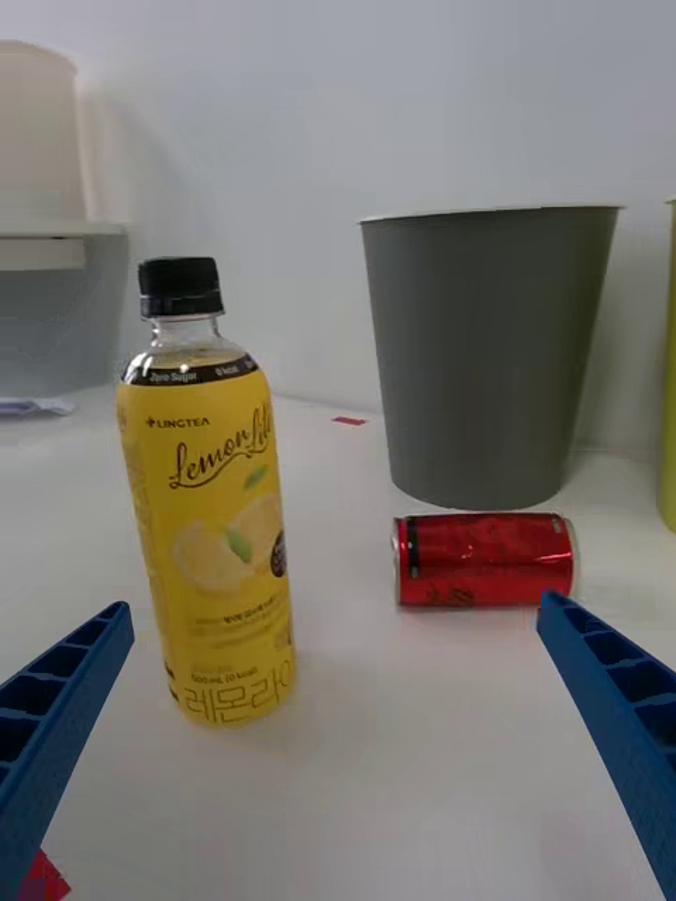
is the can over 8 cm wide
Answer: no
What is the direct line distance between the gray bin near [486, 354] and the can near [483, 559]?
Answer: approx. 16.0 cm
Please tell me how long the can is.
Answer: approx. 9.9 cm
